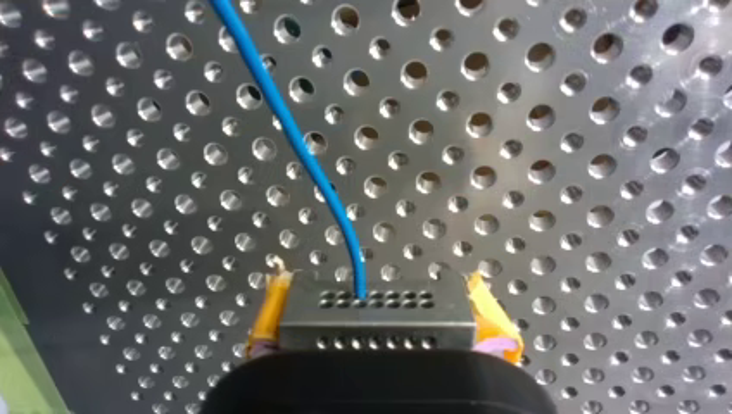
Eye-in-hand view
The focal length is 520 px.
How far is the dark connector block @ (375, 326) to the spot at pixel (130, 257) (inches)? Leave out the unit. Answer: 6.5
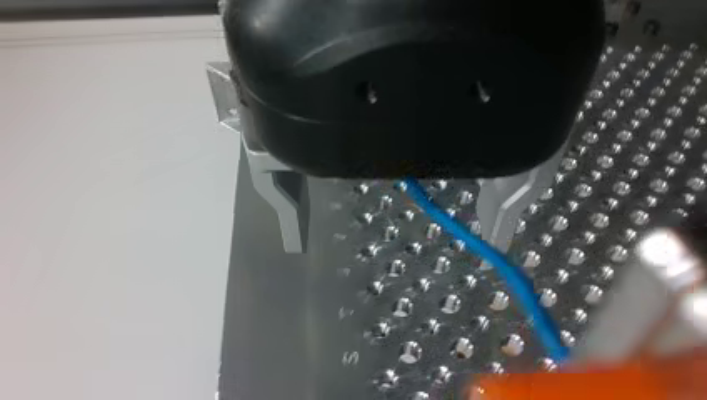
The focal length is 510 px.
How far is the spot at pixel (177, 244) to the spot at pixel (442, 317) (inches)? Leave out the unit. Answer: 6.2
